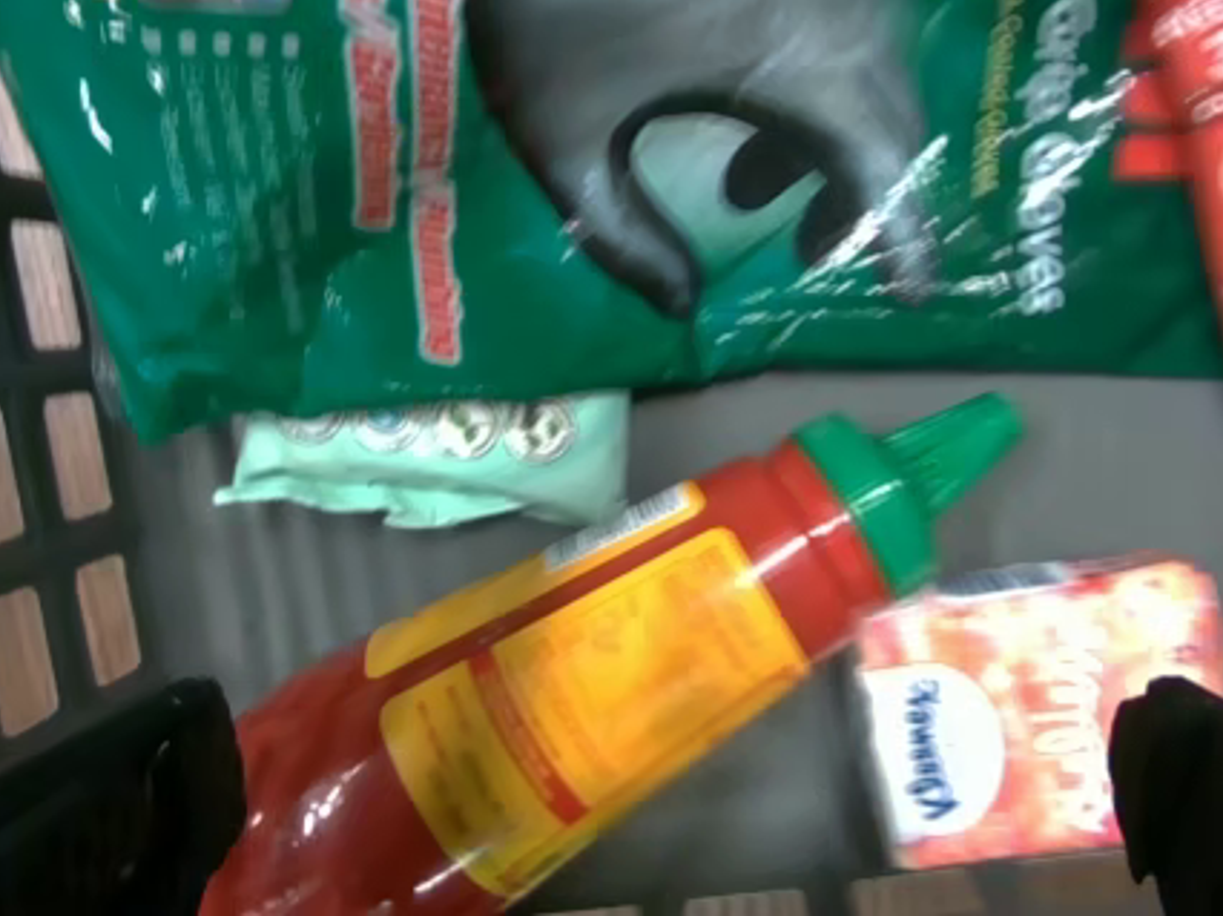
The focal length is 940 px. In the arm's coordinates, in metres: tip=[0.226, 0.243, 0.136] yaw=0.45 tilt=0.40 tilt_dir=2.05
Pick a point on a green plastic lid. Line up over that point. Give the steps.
Green plastic lid: pixel (902, 472)
Going straight down, the gripper lands at: (689, 561)
Offset right in the picture ≈ 0.041 m
Offset up in the picture ≈ 0.016 m
Picture right, in the arm's axes = (cos(yaw), sin(yaw)) = (cos(0.45), sin(0.45)) = (0.900, 0.435)
Picture up, in the arm's axes = (-sin(yaw), cos(yaw)) = (-0.435, 0.900)
Move = offset right × picture right + offset up × picture up = 0.041 × (0.900, 0.435) + 0.016 × (-0.435, 0.900) = (0.030, 0.032) m
New position = tip + move = (0.226, 0.243) + (0.030, 0.032) = (0.256, 0.275) m
Length of the move = √(0.030² + 0.032²) = 0.044 m
Lined up before moving (within 0.02 m)? 0.044 ≥ 0.02, so no
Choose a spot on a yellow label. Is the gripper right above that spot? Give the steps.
Yellow label: pixel (552, 727)
Going straight down, the gripper lands at: (689, 561)
Offset right in the picture ≈ -0.023 m
Offset up in the picture ≈ -0.028 m
Picture right, in the arm's axes = (cos(yaw), sin(yaw)) = (cos(0.45), sin(0.45)) = (0.900, 0.435)
Picture up, in the arm's axes = (-sin(yaw), cos(yaw)) = (-0.435, 0.900)
Move = offset right × picture right + offset up × picture up = -0.023 × (0.900, 0.435) + (-0.028) × (-0.435, 0.900) = (-0.009, -0.035) m
New position = tip + move = (0.226, 0.243) + (-0.009, -0.035) = (0.217, 0.208) m
Length of the move = √((-0.009)² + (-0.035)²) = 0.036 m
Lined up (within 0.02 m)? 0.036 ≥ 0.02, so no
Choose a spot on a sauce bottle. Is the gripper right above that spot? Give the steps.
Sauce bottle: pixel (463, 745)
Going straight down, the gripper lands at: (689, 561)
Offset right in the picture ≈ -0.039 m
Offset up in the picture ≈ -0.031 m
Picture right, in the arm's axes = (cos(yaw), sin(yaw)) = (cos(0.45), sin(0.45)) = (0.900, 0.435)
Picture up, in the arm's axes = (-sin(yaw), cos(yaw)) = (-0.435, 0.900)
Move = offset right × picture right + offset up × picture up = -0.039 × (0.900, 0.435) + (-0.031) × (-0.435, 0.900) = (-0.022, -0.045) m
New position = tip + move = (0.226, 0.243) + (-0.022, -0.045) = (0.204, 0.198) m
Length of the move = √((-0.022)² + (-0.045)²) = 0.050 m
Lined up (within 0.02 m)? 0.050 ≥ 0.02, so no
